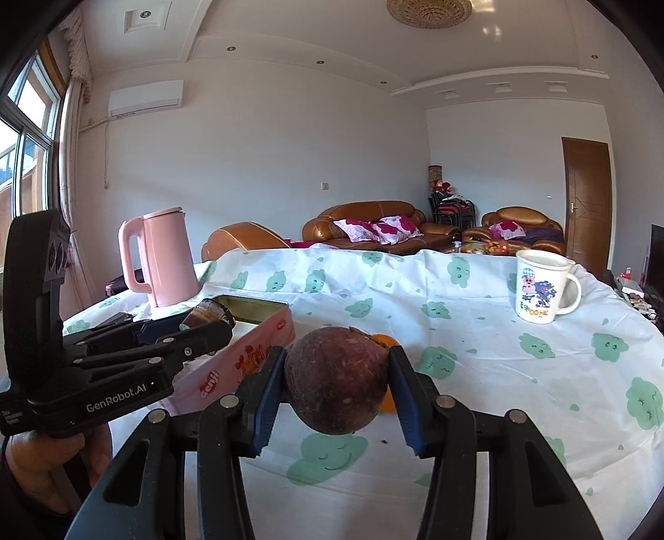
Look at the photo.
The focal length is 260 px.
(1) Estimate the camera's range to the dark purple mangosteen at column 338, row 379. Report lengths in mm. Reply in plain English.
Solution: The estimated depth of the dark purple mangosteen at column 338, row 379 from the camera is 95 mm.
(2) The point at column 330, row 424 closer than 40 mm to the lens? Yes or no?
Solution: no
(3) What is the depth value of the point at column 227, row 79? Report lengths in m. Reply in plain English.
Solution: The camera is separated from the point at column 227, row 79 by 1.918 m.
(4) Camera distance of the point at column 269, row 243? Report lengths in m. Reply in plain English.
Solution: The point at column 269, row 243 has a depth from the camera of 1.443 m.
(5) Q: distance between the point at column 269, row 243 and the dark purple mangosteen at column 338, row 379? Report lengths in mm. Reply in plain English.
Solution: Going straight from the point at column 269, row 243 to the dark purple mangosteen at column 338, row 379 covers 1432 mm.
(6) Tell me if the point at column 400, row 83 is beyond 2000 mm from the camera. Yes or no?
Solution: yes
